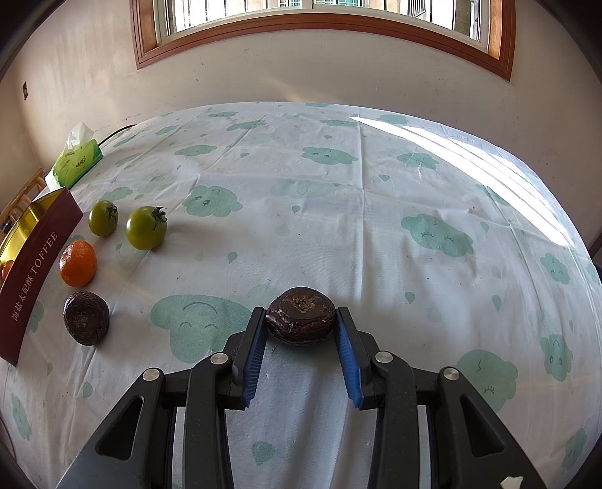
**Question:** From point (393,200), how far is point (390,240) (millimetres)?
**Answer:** Just about 53 millimetres.

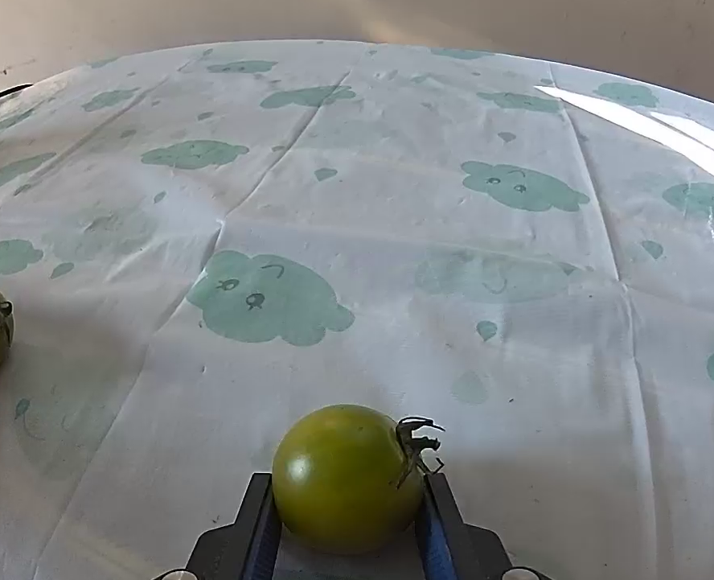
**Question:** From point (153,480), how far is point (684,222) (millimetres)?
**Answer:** Just about 271 millimetres.

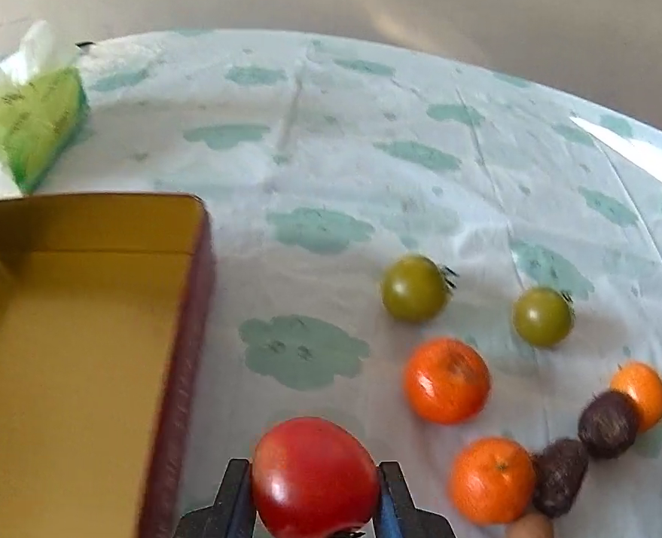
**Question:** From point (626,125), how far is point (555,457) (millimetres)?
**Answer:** Just about 558 millimetres.

